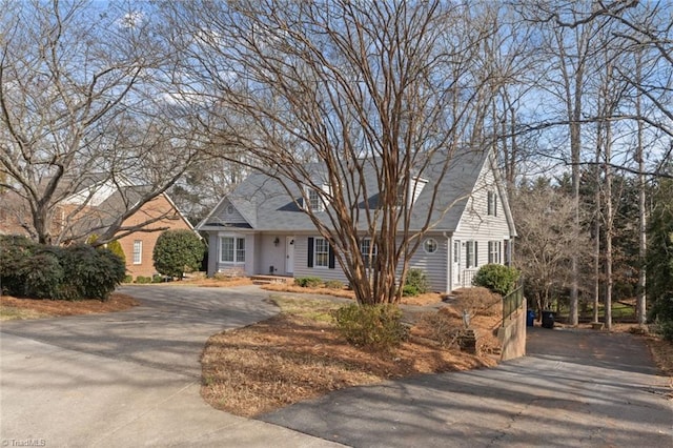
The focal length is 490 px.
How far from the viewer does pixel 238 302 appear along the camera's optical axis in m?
15.3

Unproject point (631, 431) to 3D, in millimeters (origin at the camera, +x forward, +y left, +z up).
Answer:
(4914, -2955, -2081)

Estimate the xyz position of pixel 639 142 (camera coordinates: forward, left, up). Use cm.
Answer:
(995, -615, 165)

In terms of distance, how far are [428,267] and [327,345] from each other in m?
13.0

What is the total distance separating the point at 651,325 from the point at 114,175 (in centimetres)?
1990

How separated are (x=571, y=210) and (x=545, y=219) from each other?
124 centimetres

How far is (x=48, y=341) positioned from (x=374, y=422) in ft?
18.7

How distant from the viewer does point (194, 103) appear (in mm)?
9602

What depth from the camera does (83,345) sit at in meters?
7.45

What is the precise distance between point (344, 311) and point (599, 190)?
57.0ft

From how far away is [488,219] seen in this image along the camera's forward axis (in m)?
24.0

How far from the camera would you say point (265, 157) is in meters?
8.91

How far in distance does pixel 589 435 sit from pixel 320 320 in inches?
294

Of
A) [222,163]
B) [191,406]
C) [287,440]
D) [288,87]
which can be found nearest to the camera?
[287,440]

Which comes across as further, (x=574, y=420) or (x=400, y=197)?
(x=400, y=197)

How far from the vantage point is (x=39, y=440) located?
4148 millimetres

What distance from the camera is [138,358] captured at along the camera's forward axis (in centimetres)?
679

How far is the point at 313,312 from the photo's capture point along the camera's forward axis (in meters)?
12.9

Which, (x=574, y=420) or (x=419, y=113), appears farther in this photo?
(x=419, y=113)

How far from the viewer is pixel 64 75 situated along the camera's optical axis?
38.8ft

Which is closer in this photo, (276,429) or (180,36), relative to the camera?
(276,429)

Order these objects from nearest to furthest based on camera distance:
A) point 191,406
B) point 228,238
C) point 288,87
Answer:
1. point 191,406
2. point 288,87
3. point 228,238

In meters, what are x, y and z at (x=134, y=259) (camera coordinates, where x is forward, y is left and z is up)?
(31.73, 13.10, -2.28)
